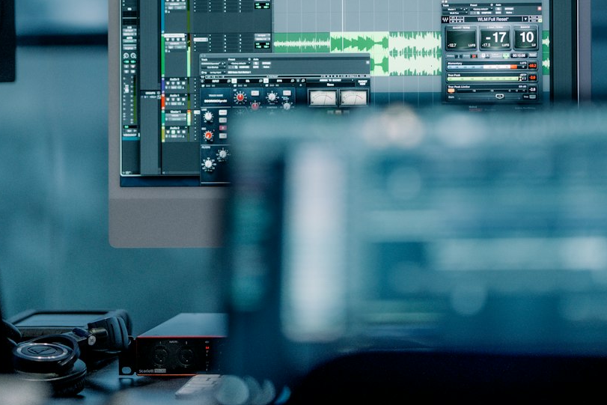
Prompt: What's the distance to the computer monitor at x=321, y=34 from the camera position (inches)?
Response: I'd estimate 49.3 inches.

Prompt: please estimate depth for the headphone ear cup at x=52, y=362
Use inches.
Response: It's 43.3 inches away.

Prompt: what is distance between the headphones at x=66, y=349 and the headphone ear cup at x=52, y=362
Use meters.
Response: The distance is about 0.031 meters.

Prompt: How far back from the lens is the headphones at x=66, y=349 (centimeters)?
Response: 113.0 centimeters, roughly.

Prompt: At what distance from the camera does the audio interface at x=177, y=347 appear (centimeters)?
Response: About 115.9 centimeters.

